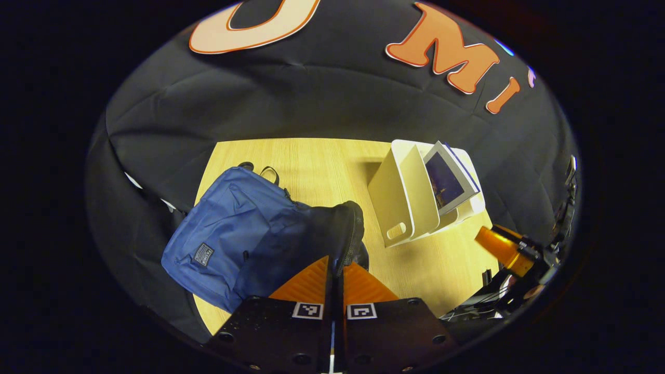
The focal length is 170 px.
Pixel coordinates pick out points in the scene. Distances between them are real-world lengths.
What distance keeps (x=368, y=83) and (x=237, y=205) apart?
0.44 metres

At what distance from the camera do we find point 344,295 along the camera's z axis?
0.266 feet

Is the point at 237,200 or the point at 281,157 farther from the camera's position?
the point at 281,157

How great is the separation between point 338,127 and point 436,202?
0.41 metres

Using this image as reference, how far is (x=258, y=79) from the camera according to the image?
0.924ft

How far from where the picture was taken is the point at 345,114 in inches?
18.15

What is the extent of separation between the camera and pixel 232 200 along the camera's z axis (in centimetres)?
27.6

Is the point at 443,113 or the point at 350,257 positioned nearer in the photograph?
the point at 350,257

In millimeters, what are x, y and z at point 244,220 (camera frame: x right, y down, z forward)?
(-156, 60, 269)

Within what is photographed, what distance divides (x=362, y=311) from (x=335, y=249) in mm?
75

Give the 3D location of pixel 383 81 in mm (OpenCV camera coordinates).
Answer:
(136, -322, 324)

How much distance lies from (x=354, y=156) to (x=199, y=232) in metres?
0.53

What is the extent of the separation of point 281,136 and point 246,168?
0.18 meters

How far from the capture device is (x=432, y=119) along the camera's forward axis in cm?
48.3

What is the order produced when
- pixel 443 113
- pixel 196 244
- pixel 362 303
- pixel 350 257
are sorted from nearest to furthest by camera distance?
1. pixel 362 303
2. pixel 350 257
3. pixel 196 244
4. pixel 443 113

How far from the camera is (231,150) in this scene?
502 mm

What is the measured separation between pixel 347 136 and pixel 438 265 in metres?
0.60

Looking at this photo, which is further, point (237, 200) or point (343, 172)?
point (343, 172)

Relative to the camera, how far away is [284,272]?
245 millimetres

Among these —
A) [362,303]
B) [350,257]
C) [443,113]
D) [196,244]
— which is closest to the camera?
[362,303]

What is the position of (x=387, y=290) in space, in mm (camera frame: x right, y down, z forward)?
(36, 71, 83)

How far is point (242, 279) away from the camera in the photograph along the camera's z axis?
221 mm

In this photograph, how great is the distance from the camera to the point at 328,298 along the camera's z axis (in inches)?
3.08
